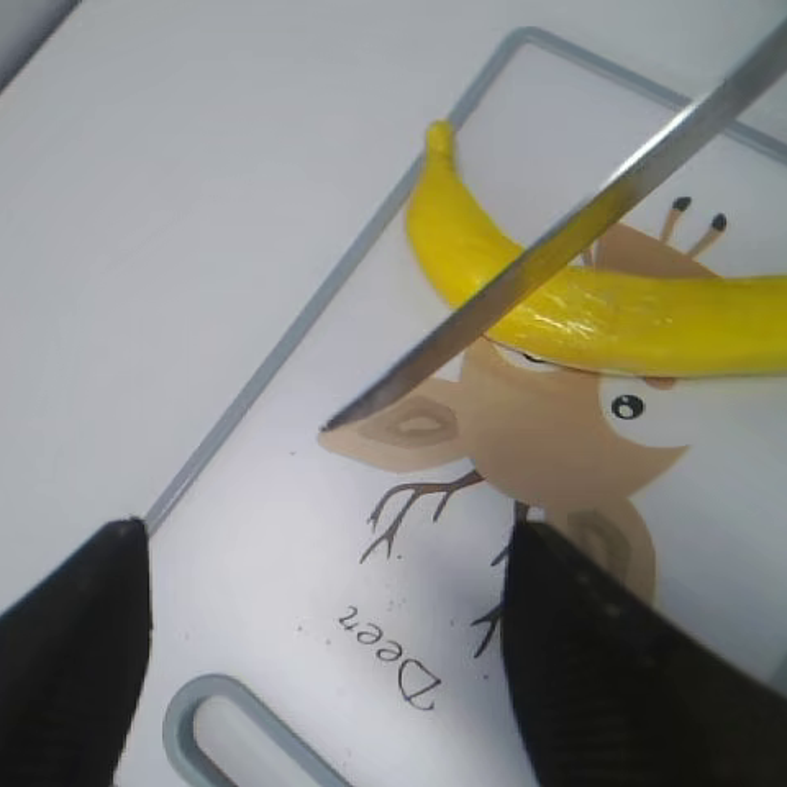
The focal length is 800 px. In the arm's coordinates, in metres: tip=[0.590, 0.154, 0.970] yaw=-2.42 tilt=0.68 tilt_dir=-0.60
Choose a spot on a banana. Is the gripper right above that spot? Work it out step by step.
Banana: pixel (597, 320)
Going straight down, the gripper lands at: (414, 606)
Error right in the image ≈ 0.068 m
Error up in the image ≈ 0.094 m
Image right, in the arm's axes = (cos(yaw), sin(yaw)) = (cos(-2.42), sin(-2.42)) = (-0.751, -0.661)
Image up, in the arm's axes = (-sin(yaw), cos(yaw)) = (0.661, -0.751)
Move = error right * image right + error up * image up = 0.068 * (-0.751, -0.661) + 0.094 * (0.661, -0.751) = (0.011, -0.116) m
Goal = tip + move = (0.590, 0.154) + (0.011, -0.116) = (0.601, 0.038) m
Length of the move = sqrt(0.011^2 + (-0.116)^2) = 0.117 m
Lined up (within 0.02 m)? 0.117 >= 0.02, so no
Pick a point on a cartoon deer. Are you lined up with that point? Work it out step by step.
Cartoon deer: pixel (528, 418)
Going straight down, the gripper lands at: (414, 606)
Error right in the image ≈ 0.046 m
Error up in the image ≈ 0.069 m
Image right, in the arm's axes = (cos(yaw), sin(yaw)) = (cos(-2.42), sin(-2.42)) = (-0.751, -0.661)
Image up, in the arm's axes = (-sin(yaw), cos(yaw)) = (0.661, -0.751)
Move = error right * image right + error up * image up = 0.046 * (-0.751, -0.661) + 0.069 * (0.661, -0.751) = (0.011, -0.082) m
Goal = tip + move = (0.590, 0.154) + (0.011, -0.082) = (0.601, 0.072) m
Length of the move = sqrt(0.011^2 + (-0.082)^2) = 0.083 m
Lined up (within 0.02 m)? 0.083 >= 0.02, so no
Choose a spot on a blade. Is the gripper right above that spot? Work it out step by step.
Blade: pixel (495, 295)
Going straight down, the gripper lands at: (414, 606)
Error right in the image ≈ 0.036 m
Error up in the image ≈ 0.107 m
Image right, in the arm's axes = (cos(yaw), sin(yaw)) = (cos(-2.42), sin(-2.42)) = (-0.751, -0.661)
Image up, in the arm's axes = (-sin(yaw), cos(yaw)) = (0.661, -0.751)
Move = error right * image right + error up * image up = 0.036 * (-0.751, -0.661) + 0.107 * (0.661, -0.751) = (0.044, -0.104) m
Goal = tip + move = (0.590, 0.154) + (0.044, -0.104) = (0.634, 0.050) m
Length of the move = sqrt(0.044^2 + (-0.104)^2) = 0.113 m
Lined up (within 0.02 m)? 0.113 >= 0.02, so no
